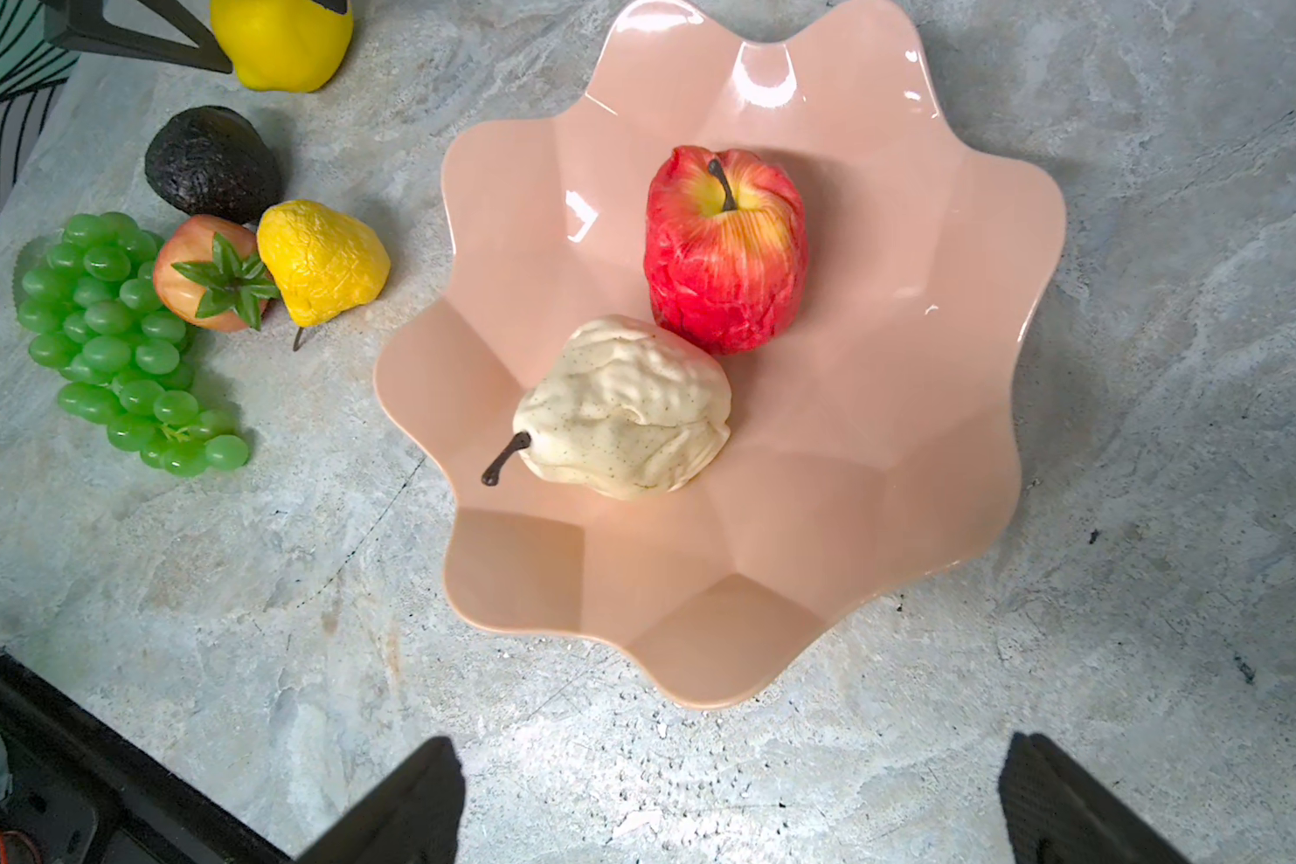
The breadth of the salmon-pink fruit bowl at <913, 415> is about 23.6 centimeters.
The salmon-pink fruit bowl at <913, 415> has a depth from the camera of 21.5 centimeters.
